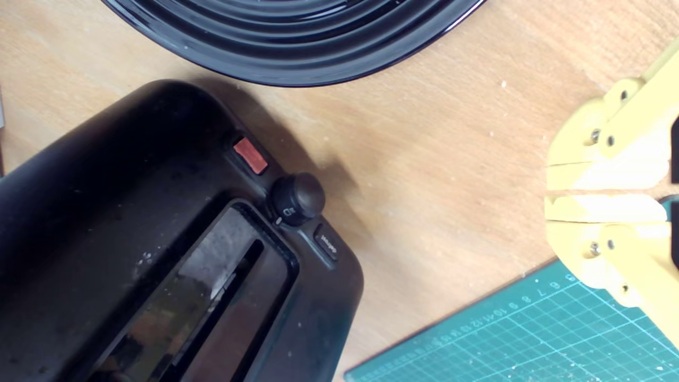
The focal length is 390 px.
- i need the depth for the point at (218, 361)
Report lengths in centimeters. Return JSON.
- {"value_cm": 21.6}
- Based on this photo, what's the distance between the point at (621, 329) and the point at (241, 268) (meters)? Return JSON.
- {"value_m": 0.313}
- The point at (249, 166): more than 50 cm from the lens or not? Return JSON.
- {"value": false}
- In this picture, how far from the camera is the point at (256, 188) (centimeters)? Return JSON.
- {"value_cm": 27.9}
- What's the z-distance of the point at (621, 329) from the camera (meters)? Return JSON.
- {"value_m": 0.324}
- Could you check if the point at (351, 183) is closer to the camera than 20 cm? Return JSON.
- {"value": false}
